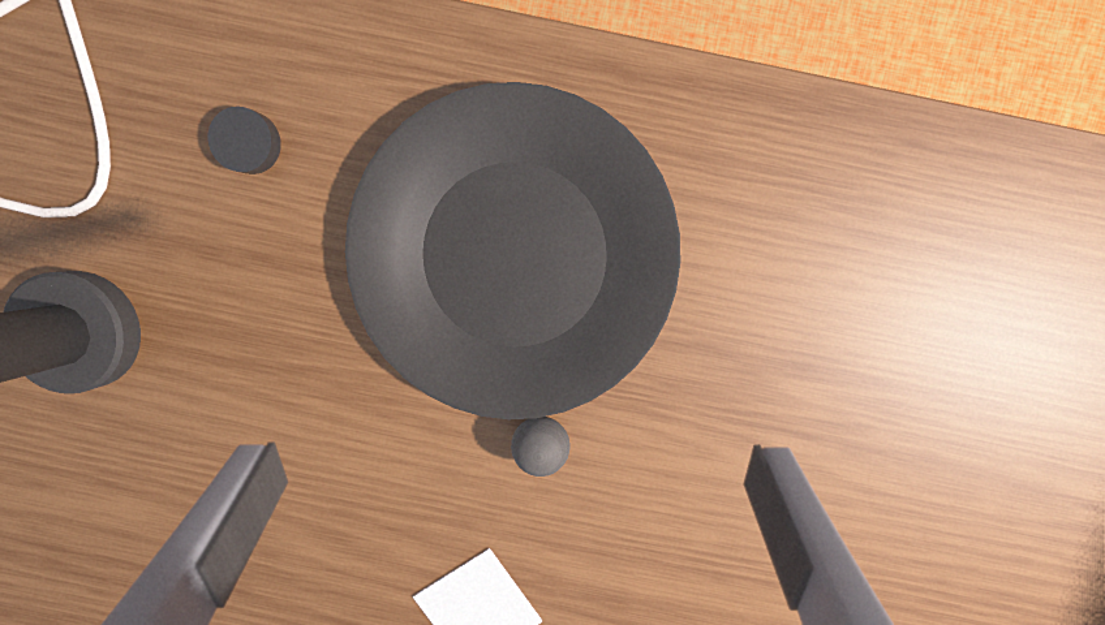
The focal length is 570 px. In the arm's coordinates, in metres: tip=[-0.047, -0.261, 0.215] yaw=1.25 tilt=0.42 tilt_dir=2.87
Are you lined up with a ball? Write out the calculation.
Ball: at (540, 445)
Spot straight below the gripper: (548, 308)
Gap right in the picture ≈ -0.005 m
Gap up in the picture ≈ -0.091 m
Picture right, in the arm's axes = (cos(yaw), sin(yaw)) = (cos(1.25), sin(1.25)) = (0.315, 0.949)
Picture up, in the arm's axes = (-sin(yaw), cos(yaw)) = (-0.949, 0.315)
Move = gap right * picture right + gap up * picture up = -0.005 * (0.315, 0.949) + (-0.091) * (-0.949, 0.315) = (0.085, -0.033) m
Goal = tip + move = (-0.047, -0.261) + (0.085, -0.033) = (0.038, -0.294) m
Distance to move = sqrt(0.085^2 + (-0.033)^2) = 0.091 m
Lined up (within 0.02 m)? 0.091 >= 0.02, so no
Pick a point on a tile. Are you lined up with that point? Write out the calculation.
Tile: at (477, 597)
Spot straight below the gripper: (548, 308)
Gap right in the picture ≈ -0.055 m
Gap up in the picture ≈ -0.230 m
Picture right, in the arm's axes = (cos(yaw), sin(yaw)) = (cos(1.25), sin(1.25)) = (0.315, 0.949)
Picture up, in the arm's axes = (-sin(yaw), cos(yaw)) = (-0.949, 0.315)
Move = gap right * picture right + gap up * picture up = -0.055 * (0.315, 0.949) + (-0.230) * (-0.949, 0.315) = (0.201, -0.125) m
Goal = tip + move = (-0.047, -0.261) + (0.201, -0.125) = (0.154, -0.386) m
Distance to move = sqrt(0.201^2 + (-0.125)^2) = 0.237 m
Lined up (within 0.02 m)? 0.237 >= 0.02, so no
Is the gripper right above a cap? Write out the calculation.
Cap: at (244, 141)
Spot straight below the gripper: (548, 308)
Gap right in the picture ≈ -0.212 m
Gap up in the picture ≈ 0.118 m
Picture right, in the arm's axes = (cos(yaw), sin(yaw)) = (cos(1.25), sin(1.25)) = (0.315, 0.949)
Picture up, in the arm's axes = (-sin(yaw), cos(yaw)) = (-0.949, 0.315)
Move = gap right * picture right + gap up * picture up = -0.212 * (0.315, 0.949) + 0.118 * (-0.949, 0.315) = (-0.179, -0.164) m
Goal = tip + move = (-0.047, -0.261) + (-0.179, -0.164) = (-0.226, -0.425) m
Distance to move = sqrt((-0.179)^2 + (-0.164)^2) = 0.243 m
Lined up (within 0.02 m)? 0.243 >= 0.02, so no
